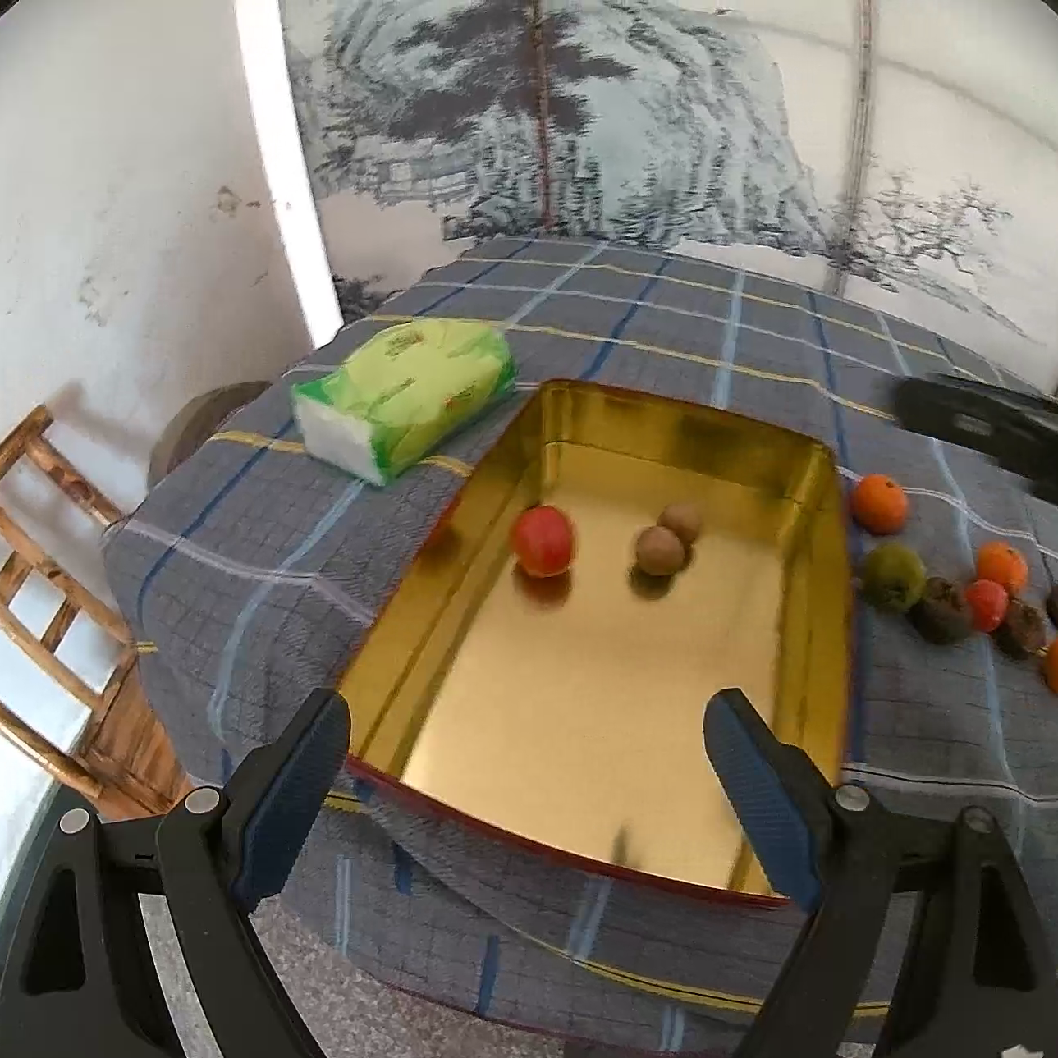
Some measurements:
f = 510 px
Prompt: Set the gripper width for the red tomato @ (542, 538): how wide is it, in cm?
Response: 3.0 cm

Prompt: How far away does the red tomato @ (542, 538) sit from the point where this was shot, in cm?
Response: 23.4 cm

